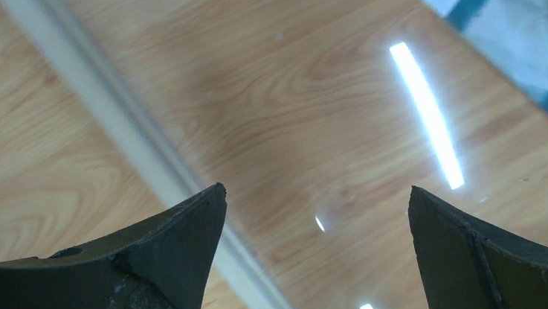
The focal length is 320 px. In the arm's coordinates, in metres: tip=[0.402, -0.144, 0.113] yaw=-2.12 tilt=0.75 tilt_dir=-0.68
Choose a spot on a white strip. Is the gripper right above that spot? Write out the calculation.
White strip: pixel (31, 1)
Where the gripper would land: (299, 158)
Error right in the picture ~ -0.168 m
Error up in the picture ~ 0.101 m
Picture right, in the arm's axes = (cos(yaw), sin(yaw)) = (cos(-2.12), sin(-2.12)) = (-0.522, -0.853)
Picture up, in the arm's axes = (-sin(yaw), cos(yaw)) = (0.853, -0.522)
Move = error right * picture right + error up * picture up = -0.168 * (-0.522, -0.853) + 0.101 * (0.853, -0.522) = (0.174, 0.091) m
New position = tip + move = (0.402, -0.144) + (0.174, 0.091) = (0.576, -0.053) m
Distance to move = sqrt(0.174**2 + 0.091**2) = 0.196 m
Lined up (within 0.02 m)? 0.196 >= 0.02, so no
